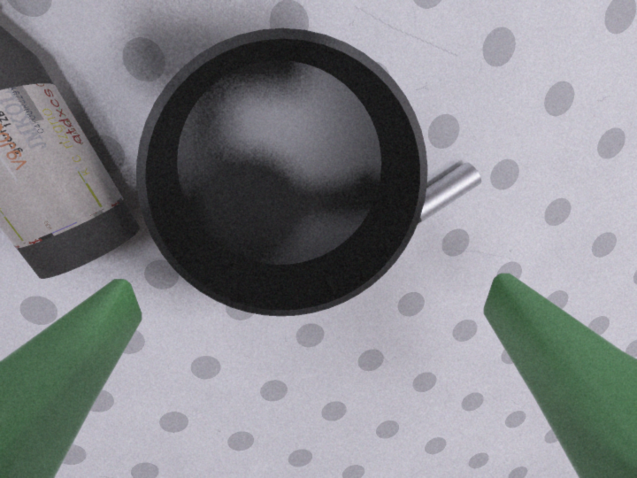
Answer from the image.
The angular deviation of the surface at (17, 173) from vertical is 76 degrees.
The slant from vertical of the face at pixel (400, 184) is 4 degrees.
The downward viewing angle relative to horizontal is 67 degrees.
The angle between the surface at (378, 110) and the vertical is 5 degrees.
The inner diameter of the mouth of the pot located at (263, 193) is 109 mm.
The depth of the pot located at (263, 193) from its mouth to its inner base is 42 mm.
